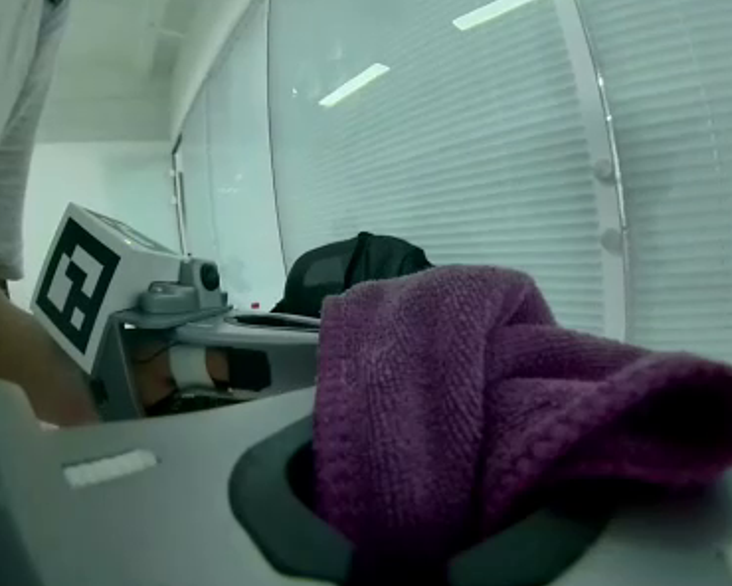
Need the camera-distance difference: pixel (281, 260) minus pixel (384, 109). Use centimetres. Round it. Approximately 54 cm
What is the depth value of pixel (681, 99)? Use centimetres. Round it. Approximately 21 cm
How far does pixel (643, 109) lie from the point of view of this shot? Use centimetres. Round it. Approximately 26 cm
